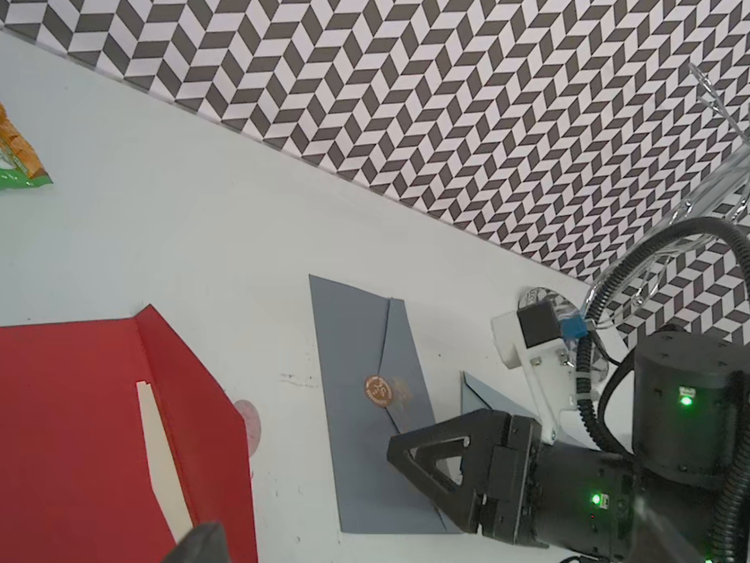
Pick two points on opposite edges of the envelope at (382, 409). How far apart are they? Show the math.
Real size: about 21.4 cm
Endpoints: (367, 292), (398, 533)
Size in pixels = sqrt((398 - 367)^2 + (533 - 292)^2) = 243 px
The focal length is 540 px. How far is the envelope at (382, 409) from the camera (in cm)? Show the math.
Distance = focal length * real size / size in pixels = 540 * 21.4 / 243 = 47.6 cm
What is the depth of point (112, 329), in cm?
36.2
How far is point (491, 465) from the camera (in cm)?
32.9
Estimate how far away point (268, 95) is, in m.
0.591
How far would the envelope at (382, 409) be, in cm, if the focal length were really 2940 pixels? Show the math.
Distance = focal length * real size / size in pixels = 2940 * 21.4 / 243 = 258.9 cm
